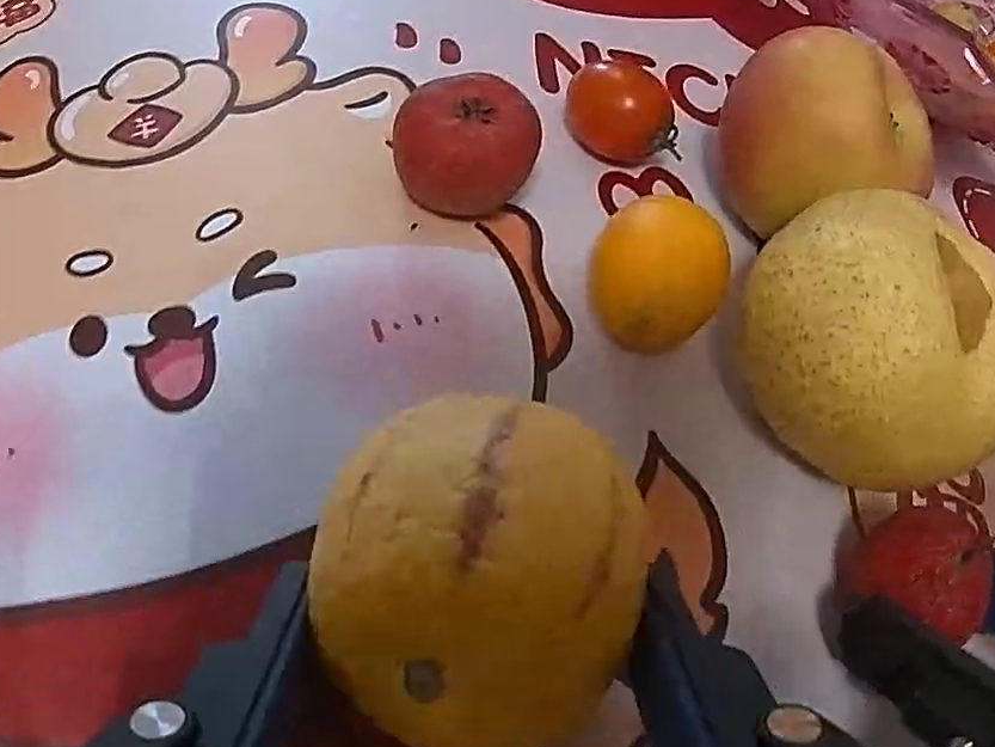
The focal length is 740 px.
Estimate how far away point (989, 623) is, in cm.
13.6
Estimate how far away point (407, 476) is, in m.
0.09
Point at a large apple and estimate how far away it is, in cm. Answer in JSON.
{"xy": [824, 114], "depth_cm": 15.2}
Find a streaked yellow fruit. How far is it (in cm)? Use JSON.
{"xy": [479, 556], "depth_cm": 8.5}
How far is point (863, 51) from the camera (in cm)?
15.4
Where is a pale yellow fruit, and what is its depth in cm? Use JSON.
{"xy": [884, 335], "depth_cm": 12.0}
